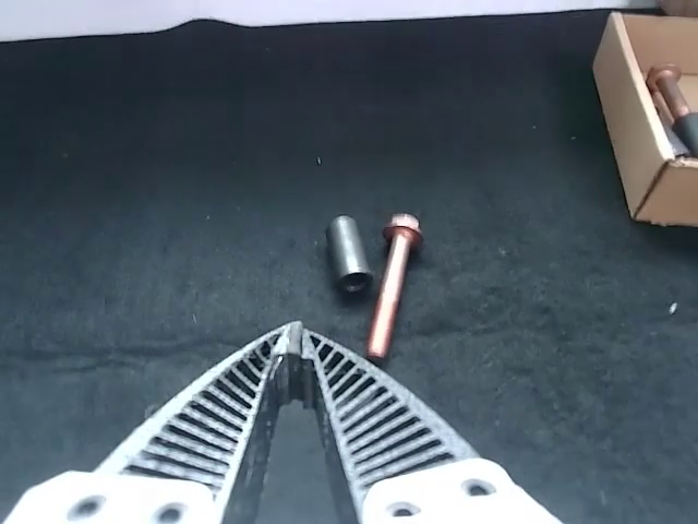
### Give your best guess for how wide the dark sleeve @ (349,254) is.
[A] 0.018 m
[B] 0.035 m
A

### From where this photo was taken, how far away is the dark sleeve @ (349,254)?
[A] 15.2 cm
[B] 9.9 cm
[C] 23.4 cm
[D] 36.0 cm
C

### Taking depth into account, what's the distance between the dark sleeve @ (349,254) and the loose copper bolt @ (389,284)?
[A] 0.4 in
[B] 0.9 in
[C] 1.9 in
B

